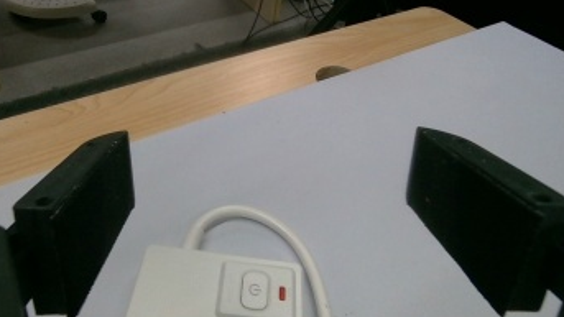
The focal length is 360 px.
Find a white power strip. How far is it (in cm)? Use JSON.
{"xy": [201, 288], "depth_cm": 17.9}
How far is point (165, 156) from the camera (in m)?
0.272
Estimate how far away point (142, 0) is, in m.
1.809
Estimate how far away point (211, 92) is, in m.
0.359
